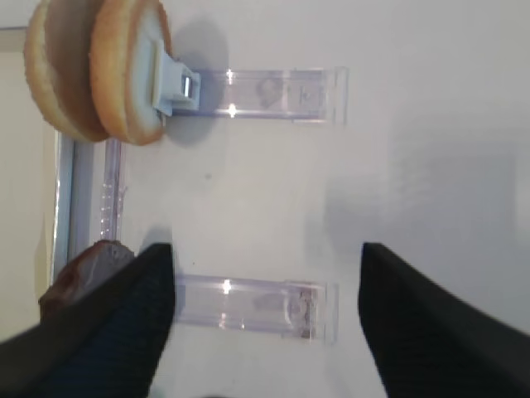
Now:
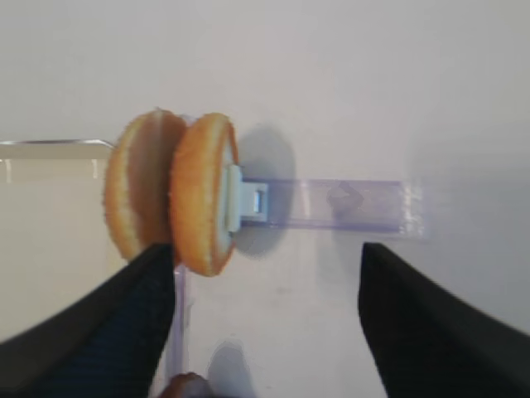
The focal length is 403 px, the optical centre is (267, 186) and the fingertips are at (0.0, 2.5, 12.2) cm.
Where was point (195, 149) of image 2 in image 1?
[113, 7]
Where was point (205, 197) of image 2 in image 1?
[120, 52]
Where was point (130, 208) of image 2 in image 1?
[47, 62]
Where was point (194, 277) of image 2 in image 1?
[127, 163]
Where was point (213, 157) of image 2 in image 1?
[129, 14]
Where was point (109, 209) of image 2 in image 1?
[28, 64]
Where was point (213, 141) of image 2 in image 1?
[132, 2]
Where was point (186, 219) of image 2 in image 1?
[102, 74]
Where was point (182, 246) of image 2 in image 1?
[98, 103]
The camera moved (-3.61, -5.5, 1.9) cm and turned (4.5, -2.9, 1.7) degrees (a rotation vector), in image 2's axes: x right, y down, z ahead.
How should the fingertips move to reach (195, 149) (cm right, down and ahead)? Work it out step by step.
Same point in image 1: (113, 7)
Lens distortion: small
Corrected for the turn = (113, 7) rotated by (-4.5, 2.9, -1.7) degrees = (136, 51)
Disparity in y = 51 - 149 = -98 px
Pixels from centre = 51 - 186 = -135 px
Depth = (focal length * move down - pixels from centre * move ahead) / disparity = (403 * (-5.5) - (-135) * 1.9) / (-98) = (-2216.5 - (-256.5)) / (-98) = -1960 / (-98) = 20.0 cm
Right of the camera = (x - centre x) * depth / focal length = (195 - 267) * 20.0 / 403 = -3.6 cm
Down from the camera = (y - centre y) * depth / focal length = (149 - 186) * 20.0 / 403 = -1.8 cm
From the fingertips = (right, down, depth) - fingertips = (-3.6, -1.8, 20.0) - (0.0, 2.5, 12.2) = (-3.6, -4.3, 7.8) cm
Would closing now pinch that exact spot? no
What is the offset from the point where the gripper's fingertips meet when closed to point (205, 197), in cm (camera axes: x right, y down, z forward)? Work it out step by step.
Same point in image 1: (120, 52)
Lens distortion: small
Corrected for the turn = (120, 52) rotated by (-4.5, 2.9, -1.7) degrees = (142, 92)
Disparity in y = 92 - 197 = -105 px
Pixels from centre = 92 - 186 = -94 px
Depth = (focal length * move down - pixels from centre * move ahead) / disparity = (403 * (-5.5) - (-94) * 1.9) / (-105) = (-2216.5 - (-178.6)) / (-105) = -2037.9 / (-105) = 19.4 cm
Right of the camera = (x - centre x) * depth / focal length = (205 - 267) * 19.4 / 403 = -3.0 cm
Down from the camera = (y - centre y) * depth / focal length = (197 - 186) * 19.4 / 403 = 0.5 cm
From the fingertips = (right, down, depth) - fingertips = (-3.0, 0.5, 19.4) - (0.0, 2.5, 12.2) = (-3.0, -2.0, 7.2) cm
Would closing now pinch that exact spot? no
